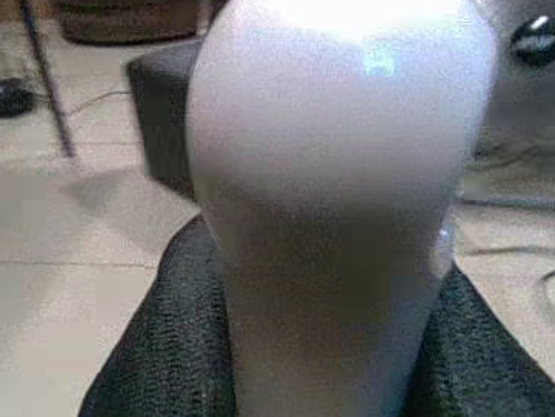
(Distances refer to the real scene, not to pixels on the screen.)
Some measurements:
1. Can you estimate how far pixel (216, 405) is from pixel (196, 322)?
0.9cm.
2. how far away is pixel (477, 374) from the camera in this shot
6.3cm.
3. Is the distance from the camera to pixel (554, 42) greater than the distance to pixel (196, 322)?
Yes.
